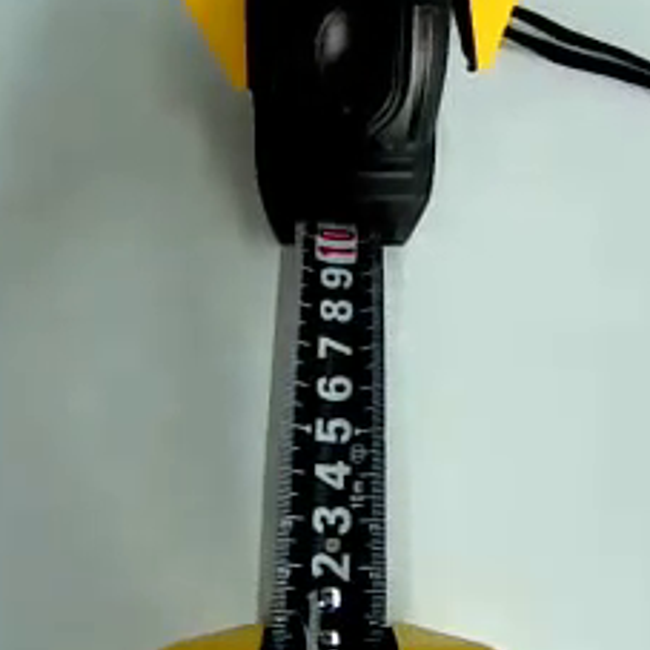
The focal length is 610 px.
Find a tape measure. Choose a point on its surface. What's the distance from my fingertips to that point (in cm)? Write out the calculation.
Where the fingertips would meet: at (350, 624), depth ≈ 12.5 cm
Tape measure: at (327, 619), depth ≈ 11.5 cm
Forward = object depth − fingertip depth = 11.5 − 12.5 = -1.0 cm
Right of the fingertips ≈ -0.5 cm
Down from the fingertips ≈ -0.6 cm
Total distance = √(forward² + right² + down²) = √((-1.0)² + (-0.5)² + (-0.6)²) = 1.3 cm
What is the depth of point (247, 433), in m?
0.14
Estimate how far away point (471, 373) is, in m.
0.15
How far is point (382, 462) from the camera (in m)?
0.13
